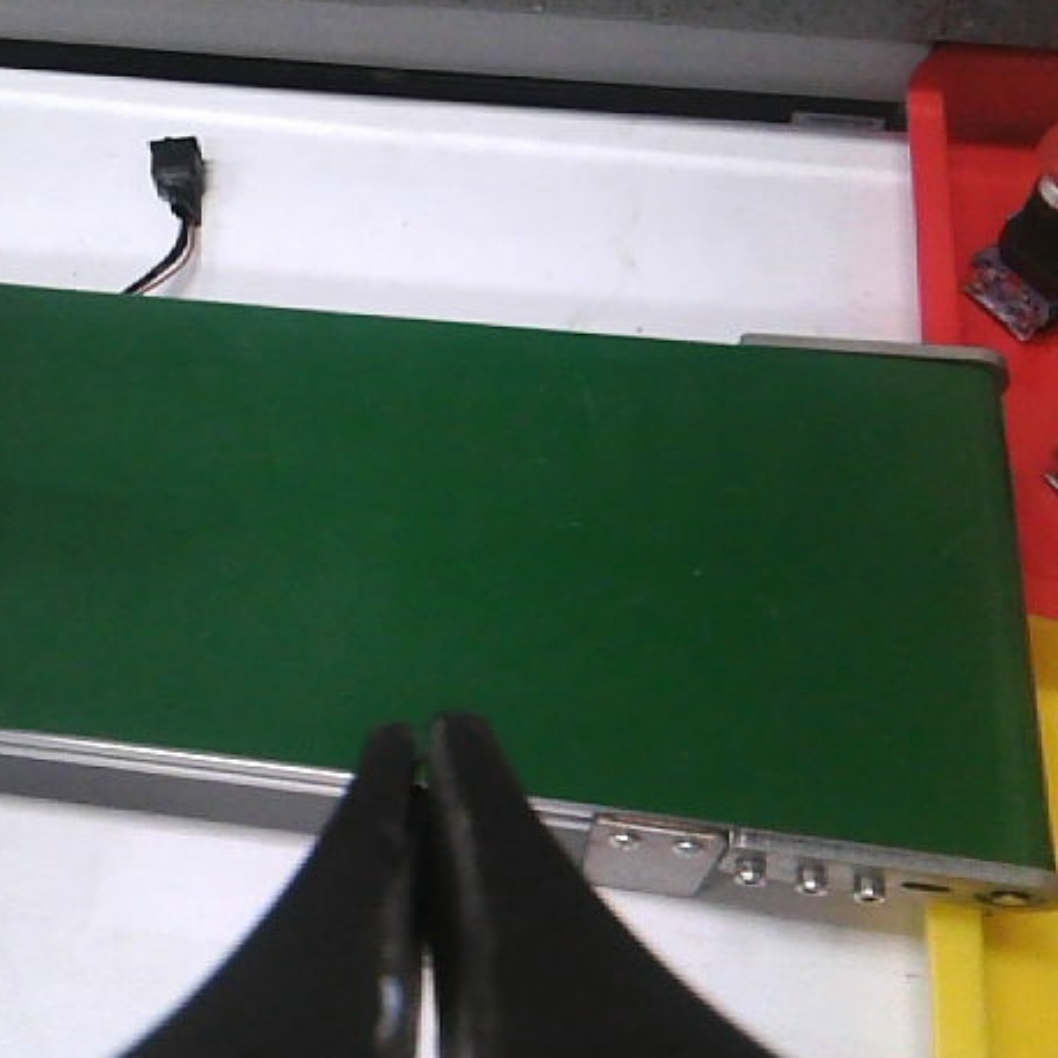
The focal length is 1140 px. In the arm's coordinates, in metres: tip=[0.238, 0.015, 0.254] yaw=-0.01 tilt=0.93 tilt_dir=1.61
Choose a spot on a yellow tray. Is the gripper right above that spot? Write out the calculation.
Yellow tray: pixel (1033, 1001)
Going straight down, the gripper lands at: (503, 1045)
Gap right in the picture ≈ 0.145 m
Gap up in the picture ≈ 0.016 m
Picture right, in the arm's axes = (cos(yaw), sin(yaw)) = (cos(-0.01), sin(-0.01)) = (1.000, -0.010)
Picture up, in the arm's axes = (-sin(yaw), cos(yaw)) = (0.010, 1.000)
Move = gap right × picture right + gap up × picture up = 0.145 × (1.000, -0.010) + 0.016 × (0.010, 1.000) = (0.145, 0.015) m
Goal = tip + move = (0.238, 0.015) + (0.145, 0.015) = (0.383, 0.030) m
Length of the move = √(0.145² + 0.015²) = 0.146 m
Lined up (within 0.02 m)? 0.146 ≥ 0.02, so no
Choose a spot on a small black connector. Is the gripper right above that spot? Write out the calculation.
Small black connector: pixel (179, 172)
Going straight down, the gripper lands at: (503, 1045)
Gap right in the picture ≈ -0.118 m
Gap up in the picture ≈ 0.338 m
Picture right, in the arm's axes = (cos(yaw), sin(yaw)) = (cos(-0.01), sin(-0.01)) = (1.000, -0.010)
Picture up, in the arm's axes = (-sin(yaw), cos(yaw)) = (0.010, 1.000)
Move = gap right × picture right + gap up × picture up = -0.118 × (1.000, -0.010) + 0.338 × (0.010, 1.000) = (-0.115, 0.339) m
Goal = tip + move = (0.238, 0.015) + (-0.115, 0.339) = (0.123, 0.354) m
Length of the move = √((-0.115)² + 0.339²) = 0.358 m
Lined up (within 0.02 m)? 0.358 ≥ 0.02, so no
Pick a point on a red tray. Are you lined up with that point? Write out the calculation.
Red tray: pixel (980, 103)
Going straight down, the gripper lands at: (503, 1045)
Gap right in the picture ≈ 0.205 m
Gap up in the picture ≈ 0.338 m
Picture right, in the arm's axes = (cos(yaw), sin(yaw)) = (cos(-0.01), sin(-0.01)) = (1.000, -0.010)
Picture up, in the arm's axes = (-sin(yaw), cos(yaw)) = (0.010, 1.000)
Move = gap right × picture right + gap up × picture up = 0.205 × (1.000, -0.010) + 0.338 × (0.010, 1.000) = (0.208, 0.336) m
Goal = tip + move = (0.238, 0.015) + (0.208, 0.336) = (0.446, 0.351) m
Length of the move = √(0.208² + 0.336²) = 0.395 m
Lined up (within 0.02 m)? 0.395 ≥ 0.02, so no
